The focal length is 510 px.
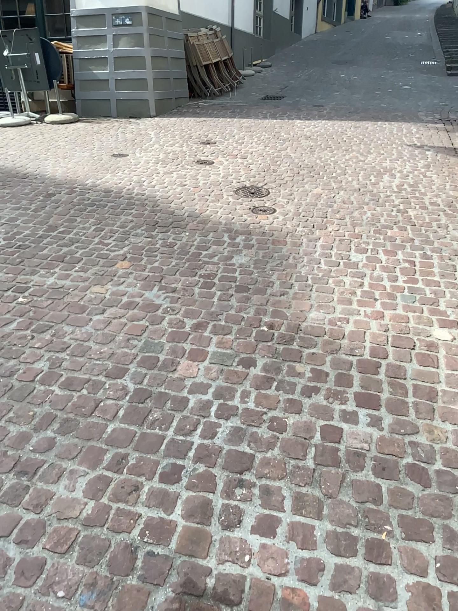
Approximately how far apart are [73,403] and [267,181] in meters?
3.13

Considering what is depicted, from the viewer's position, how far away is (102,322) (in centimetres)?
258

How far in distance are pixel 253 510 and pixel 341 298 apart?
1.49m

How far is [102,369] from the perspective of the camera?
2.23 meters

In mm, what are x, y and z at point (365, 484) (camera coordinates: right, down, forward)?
(458, 621, 1701)

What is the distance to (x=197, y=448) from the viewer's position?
1827mm

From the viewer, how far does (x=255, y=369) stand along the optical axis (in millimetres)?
2250

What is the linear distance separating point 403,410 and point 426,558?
0.63 meters

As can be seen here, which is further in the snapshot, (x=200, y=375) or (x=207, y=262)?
(x=207, y=262)

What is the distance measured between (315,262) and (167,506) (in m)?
1.96

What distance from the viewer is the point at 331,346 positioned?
241 centimetres

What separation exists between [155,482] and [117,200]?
2946 mm

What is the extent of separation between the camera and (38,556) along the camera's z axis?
1469 millimetres

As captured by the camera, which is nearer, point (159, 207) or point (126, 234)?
point (126, 234)

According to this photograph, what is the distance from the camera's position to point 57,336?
2455 mm

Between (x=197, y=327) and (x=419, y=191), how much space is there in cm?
276

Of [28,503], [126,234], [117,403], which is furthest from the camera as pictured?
[126,234]

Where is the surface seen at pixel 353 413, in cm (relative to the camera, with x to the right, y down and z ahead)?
(49, 45, 201)

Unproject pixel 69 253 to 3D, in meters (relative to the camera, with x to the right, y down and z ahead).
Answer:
(-1.03, -0.30, 3.31)

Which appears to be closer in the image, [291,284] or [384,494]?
[384,494]

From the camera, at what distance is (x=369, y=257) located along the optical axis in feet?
10.7

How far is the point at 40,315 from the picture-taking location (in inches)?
104

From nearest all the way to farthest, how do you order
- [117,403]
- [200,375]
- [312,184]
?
[117,403], [200,375], [312,184]
